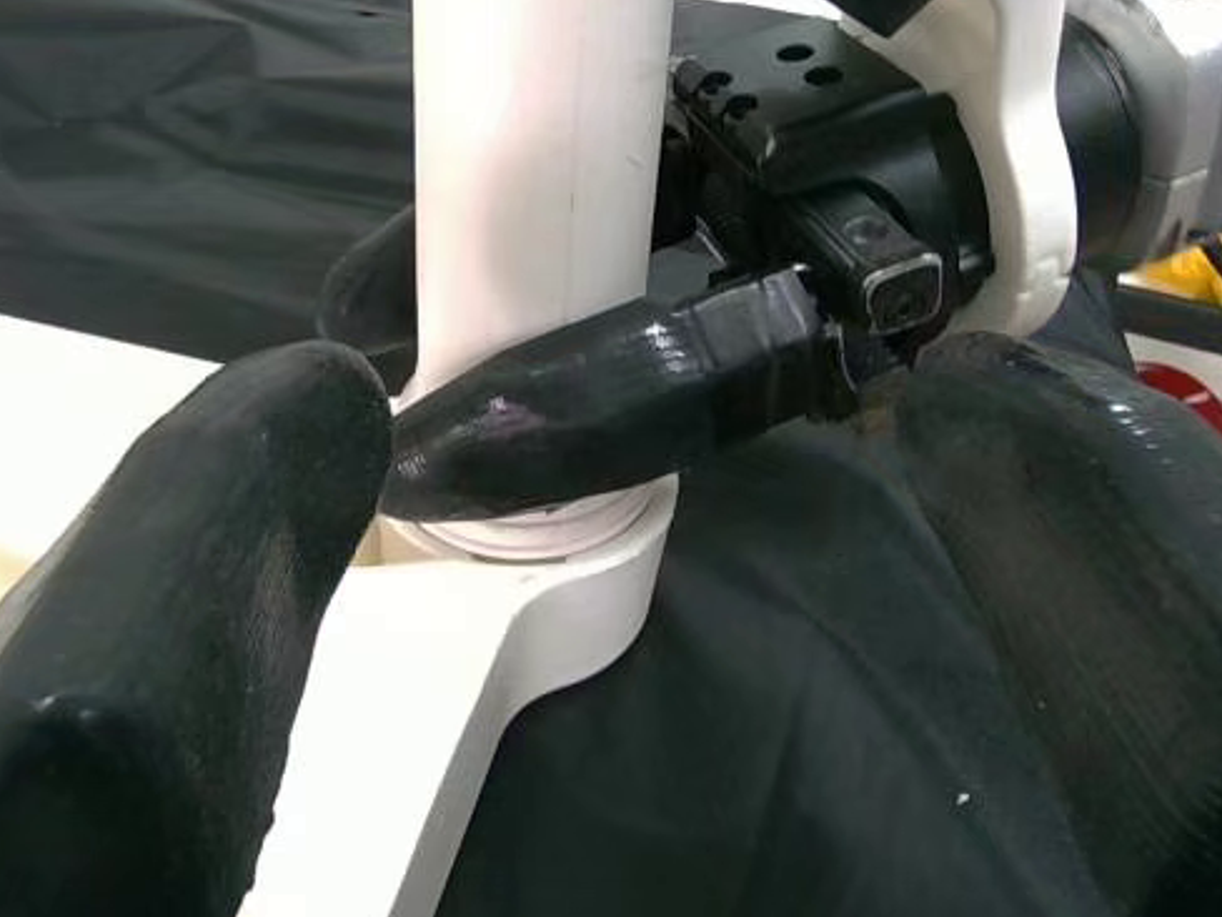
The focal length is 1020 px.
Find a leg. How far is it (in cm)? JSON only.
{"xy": [547, 58], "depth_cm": 14.1}
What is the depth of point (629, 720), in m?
0.189
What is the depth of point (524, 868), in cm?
16.7
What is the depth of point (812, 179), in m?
0.150
